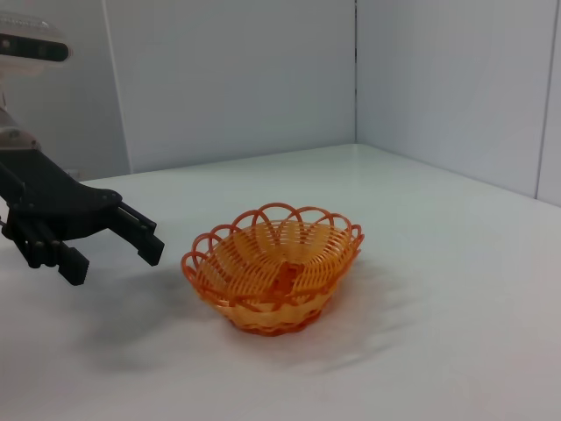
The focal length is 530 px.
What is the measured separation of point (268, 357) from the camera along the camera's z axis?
347mm

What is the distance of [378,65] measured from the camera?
859mm

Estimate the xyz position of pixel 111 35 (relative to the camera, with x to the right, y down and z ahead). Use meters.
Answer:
(-0.251, -0.254, 0.771)

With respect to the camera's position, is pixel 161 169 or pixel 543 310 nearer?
pixel 543 310

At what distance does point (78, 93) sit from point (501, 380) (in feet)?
3.21

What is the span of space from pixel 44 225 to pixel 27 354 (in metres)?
0.09

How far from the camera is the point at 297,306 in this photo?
1.129 feet

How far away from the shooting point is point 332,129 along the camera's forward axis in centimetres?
93.8

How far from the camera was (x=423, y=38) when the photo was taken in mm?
746

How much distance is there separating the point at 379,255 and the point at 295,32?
504 millimetres

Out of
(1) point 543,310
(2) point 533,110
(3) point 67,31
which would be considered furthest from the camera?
(3) point 67,31

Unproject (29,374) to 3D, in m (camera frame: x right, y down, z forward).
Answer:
(-0.164, 0.104, 0.343)

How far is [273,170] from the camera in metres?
0.80

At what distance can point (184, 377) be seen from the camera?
332 mm

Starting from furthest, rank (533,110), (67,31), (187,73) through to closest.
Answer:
(67,31)
(187,73)
(533,110)

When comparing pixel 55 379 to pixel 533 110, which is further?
pixel 533 110

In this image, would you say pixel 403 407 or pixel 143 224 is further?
pixel 143 224

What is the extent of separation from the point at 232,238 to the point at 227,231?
0.396ft

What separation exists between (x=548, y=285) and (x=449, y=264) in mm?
78

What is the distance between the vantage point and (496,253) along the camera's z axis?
0.48 m

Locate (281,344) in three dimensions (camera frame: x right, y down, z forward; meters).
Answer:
(-0.003, 0.090, 0.361)

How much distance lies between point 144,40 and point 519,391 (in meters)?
0.69

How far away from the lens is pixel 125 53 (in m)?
0.78
